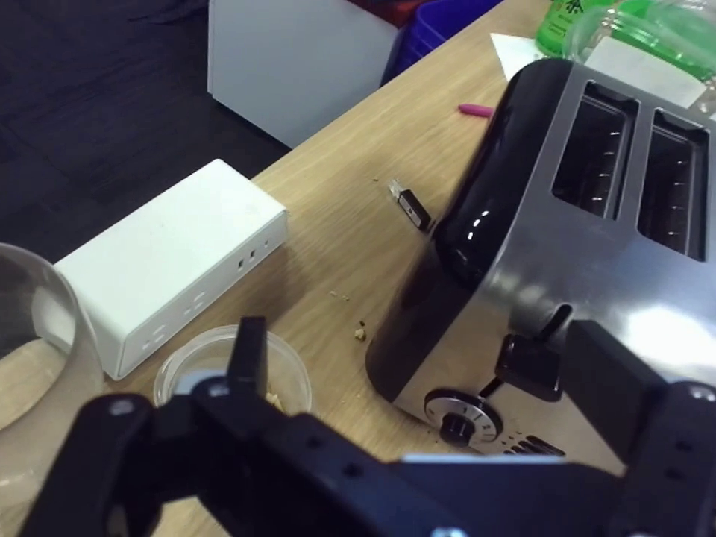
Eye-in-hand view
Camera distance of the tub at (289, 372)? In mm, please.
Roughly 351 mm.

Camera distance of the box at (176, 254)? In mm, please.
Roughly 377 mm.

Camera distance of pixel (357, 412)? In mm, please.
Roughly 401 mm.

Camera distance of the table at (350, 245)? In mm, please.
Roughly 494 mm.

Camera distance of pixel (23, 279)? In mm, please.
Roughly 194 mm.

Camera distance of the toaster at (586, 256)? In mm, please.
Roughly 293 mm.

